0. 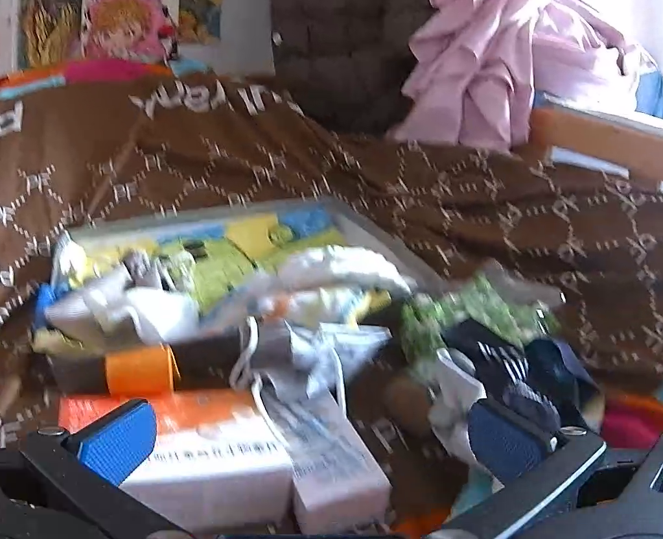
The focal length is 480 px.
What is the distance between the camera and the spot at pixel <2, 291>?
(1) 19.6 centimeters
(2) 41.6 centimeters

(2) 41.6 centimeters

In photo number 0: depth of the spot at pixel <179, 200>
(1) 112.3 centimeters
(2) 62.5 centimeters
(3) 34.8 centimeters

(2) 62.5 centimeters

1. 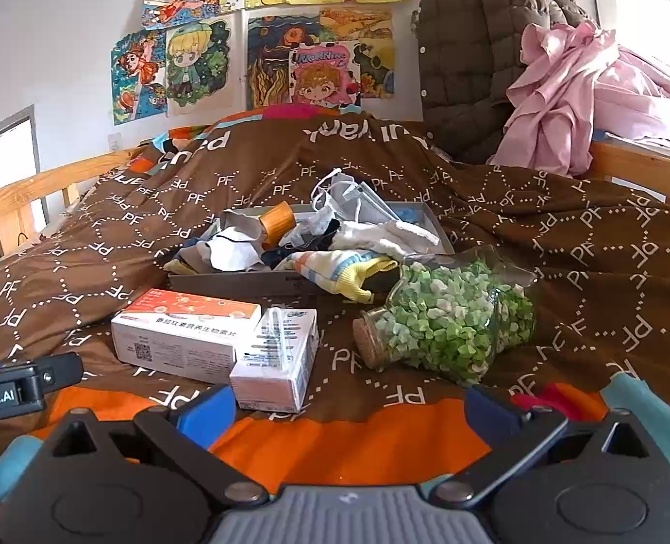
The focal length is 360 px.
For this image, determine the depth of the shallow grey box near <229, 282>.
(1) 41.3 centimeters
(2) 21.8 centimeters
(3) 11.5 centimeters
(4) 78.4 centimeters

(1) 41.3 centimeters

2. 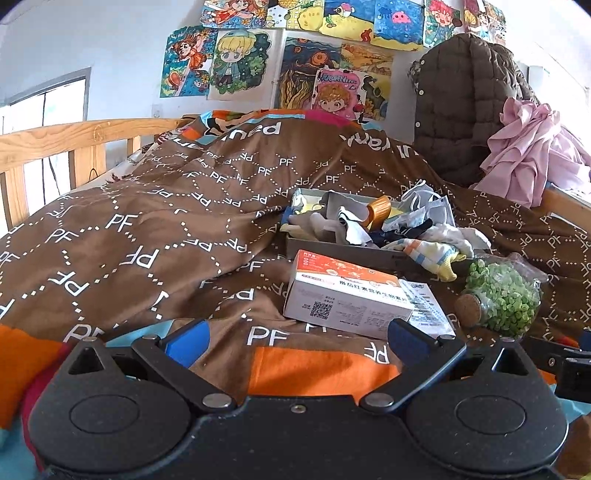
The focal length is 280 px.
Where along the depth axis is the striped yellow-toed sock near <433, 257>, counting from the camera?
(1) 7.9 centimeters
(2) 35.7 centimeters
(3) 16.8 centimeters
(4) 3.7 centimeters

(2) 35.7 centimeters

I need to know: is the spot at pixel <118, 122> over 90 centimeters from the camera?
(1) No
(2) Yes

(1) No

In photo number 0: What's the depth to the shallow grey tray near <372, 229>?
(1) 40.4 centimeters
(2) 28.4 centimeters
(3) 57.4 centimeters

(3) 57.4 centimeters

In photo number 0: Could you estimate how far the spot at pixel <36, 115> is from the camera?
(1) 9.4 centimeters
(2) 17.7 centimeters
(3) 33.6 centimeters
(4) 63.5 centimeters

(4) 63.5 centimeters

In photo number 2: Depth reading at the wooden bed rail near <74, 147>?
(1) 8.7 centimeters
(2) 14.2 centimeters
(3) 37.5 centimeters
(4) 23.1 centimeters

(3) 37.5 centimeters

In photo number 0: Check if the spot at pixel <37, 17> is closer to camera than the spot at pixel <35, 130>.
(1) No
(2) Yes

(1) No

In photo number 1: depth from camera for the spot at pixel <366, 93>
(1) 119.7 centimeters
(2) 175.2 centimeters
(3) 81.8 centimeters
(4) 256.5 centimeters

(1) 119.7 centimeters

